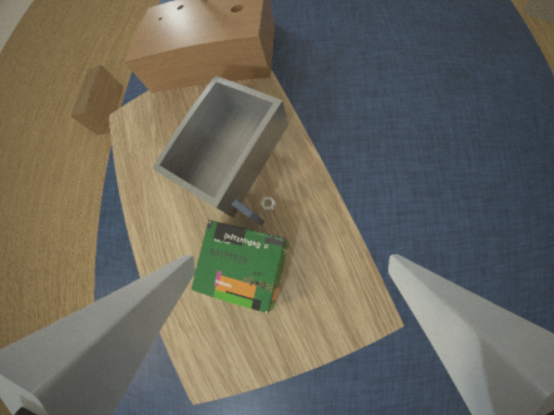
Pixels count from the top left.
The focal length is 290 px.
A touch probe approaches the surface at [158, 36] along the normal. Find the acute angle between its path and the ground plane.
90 deg
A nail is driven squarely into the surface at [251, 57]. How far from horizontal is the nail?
0 deg
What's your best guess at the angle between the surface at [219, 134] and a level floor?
0 deg
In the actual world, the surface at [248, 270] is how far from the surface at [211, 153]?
14 cm
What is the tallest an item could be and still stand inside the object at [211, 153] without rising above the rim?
4 cm
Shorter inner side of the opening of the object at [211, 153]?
7 cm
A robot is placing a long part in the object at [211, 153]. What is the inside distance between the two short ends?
11 cm
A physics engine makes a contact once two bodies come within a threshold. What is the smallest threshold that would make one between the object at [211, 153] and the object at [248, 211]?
1 cm
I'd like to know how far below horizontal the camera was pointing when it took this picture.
74 deg
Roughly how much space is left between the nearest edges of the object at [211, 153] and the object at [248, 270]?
1 cm
